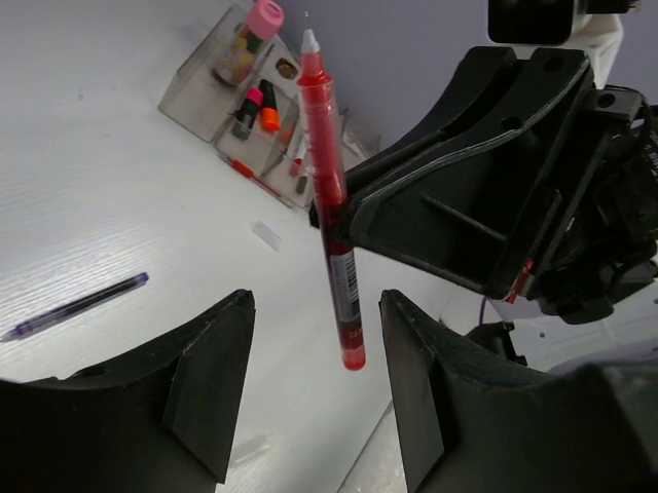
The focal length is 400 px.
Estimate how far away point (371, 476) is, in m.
0.453
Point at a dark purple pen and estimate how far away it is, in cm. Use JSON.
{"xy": [53, 317], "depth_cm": 31.9}
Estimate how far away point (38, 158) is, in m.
0.372
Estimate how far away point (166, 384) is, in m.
0.072
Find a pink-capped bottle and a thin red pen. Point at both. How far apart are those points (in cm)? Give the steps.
Pink-capped bottle: pixel (263, 23), depth ≈ 52.8 cm
Thin red pen: pixel (323, 139), depth ≈ 10.5 cm
Difference across the image ≈ 28.8 cm
Depth difference = 52.8 − 10.5 = 42.3 cm
Distance = √(difference across the image² + depth difference²) = √(28.8² + 42.3²) = 51.2 cm
